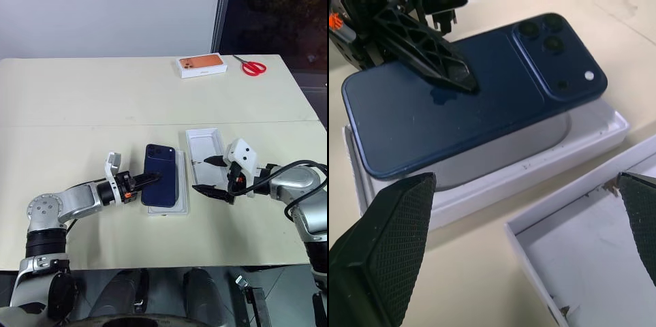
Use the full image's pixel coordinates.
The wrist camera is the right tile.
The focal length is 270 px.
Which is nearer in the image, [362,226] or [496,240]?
[362,226]

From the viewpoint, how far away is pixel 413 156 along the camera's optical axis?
15.7 cm

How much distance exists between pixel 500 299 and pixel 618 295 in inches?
2.66

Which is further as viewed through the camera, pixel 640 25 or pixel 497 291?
pixel 640 25

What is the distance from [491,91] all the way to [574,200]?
0.305 ft

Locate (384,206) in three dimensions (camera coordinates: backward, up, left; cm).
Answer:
(-7.0, -1.1, 2.8)

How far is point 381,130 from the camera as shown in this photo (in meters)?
0.161

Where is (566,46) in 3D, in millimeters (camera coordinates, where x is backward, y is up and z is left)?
(-194, 86, -54)

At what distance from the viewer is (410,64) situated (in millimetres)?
169

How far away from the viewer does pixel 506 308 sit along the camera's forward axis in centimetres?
15.0

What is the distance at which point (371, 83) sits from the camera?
170 millimetres

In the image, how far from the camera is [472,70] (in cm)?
17.8

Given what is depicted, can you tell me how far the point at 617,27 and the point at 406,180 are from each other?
0.325 meters

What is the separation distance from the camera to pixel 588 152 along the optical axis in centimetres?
19.7

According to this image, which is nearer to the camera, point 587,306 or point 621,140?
point 587,306

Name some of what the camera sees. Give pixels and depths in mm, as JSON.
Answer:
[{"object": "white tray", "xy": [493, 178], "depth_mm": 190}]

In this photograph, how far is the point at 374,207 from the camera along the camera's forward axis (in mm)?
70

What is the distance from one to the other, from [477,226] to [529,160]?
0.061 m
